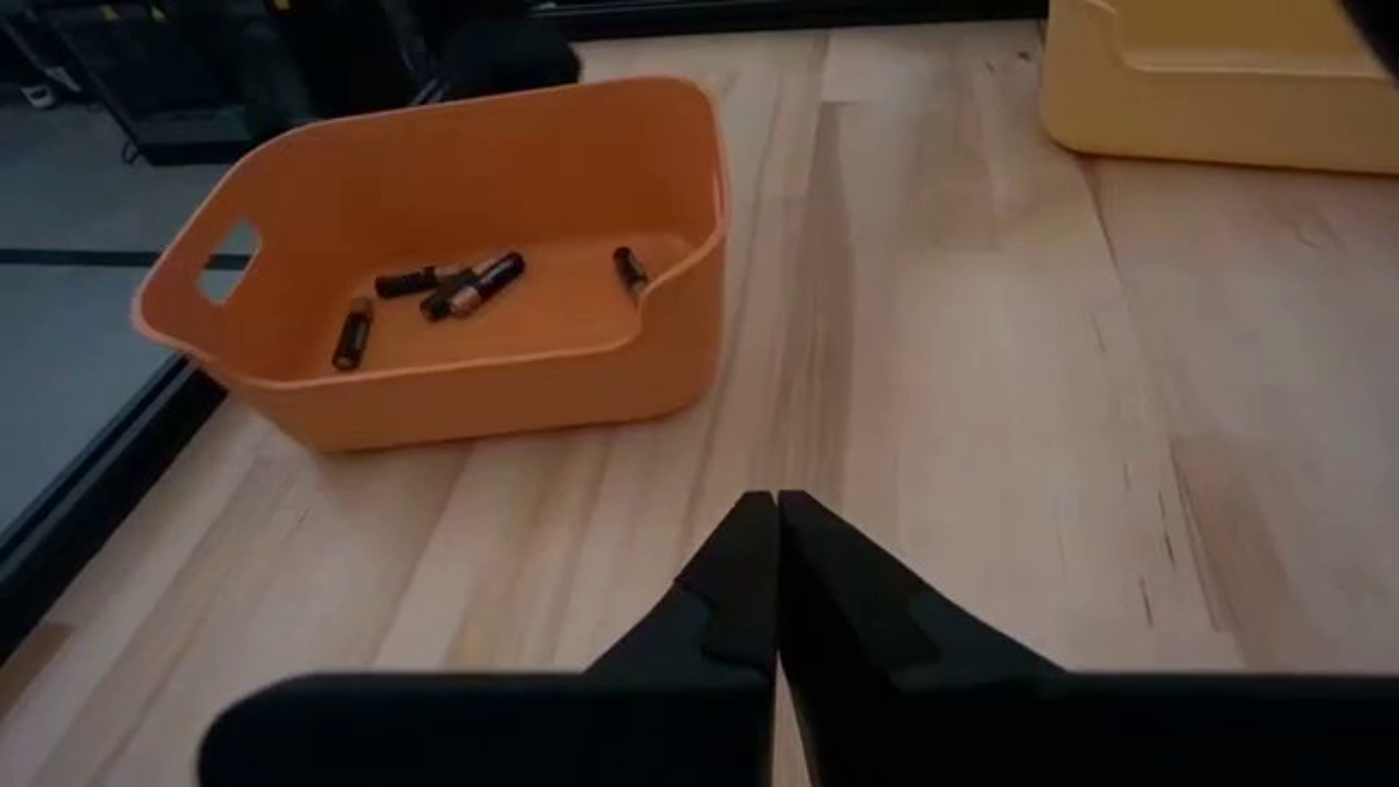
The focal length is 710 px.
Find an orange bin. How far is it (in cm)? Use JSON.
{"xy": [560, 173], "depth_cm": 33.6}
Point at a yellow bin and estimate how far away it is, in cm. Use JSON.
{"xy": [1203, 79], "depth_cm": 31.5}
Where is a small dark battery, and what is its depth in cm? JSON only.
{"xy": [353, 342], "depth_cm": 32.0}
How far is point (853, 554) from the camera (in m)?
0.082
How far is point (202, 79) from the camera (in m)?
2.221
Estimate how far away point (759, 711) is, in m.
0.037
